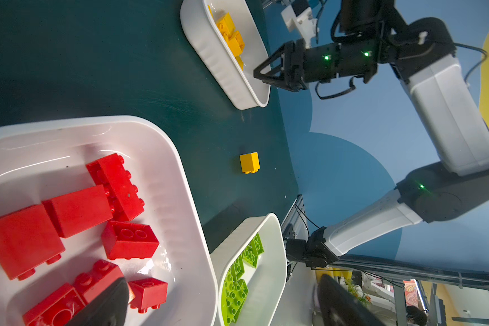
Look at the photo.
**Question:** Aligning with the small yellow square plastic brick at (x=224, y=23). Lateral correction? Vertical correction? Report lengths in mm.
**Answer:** Aligning the claw with the small yellow square plastic brick at (x=224, y=23) in the gripper's own frame takes 6 mm right and 167 mm up.

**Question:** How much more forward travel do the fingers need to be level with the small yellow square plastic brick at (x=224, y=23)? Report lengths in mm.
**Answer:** The gripper's remaining advance to be level with the small yellow square plastic brick at (x=224, y=23) is 399 mm.

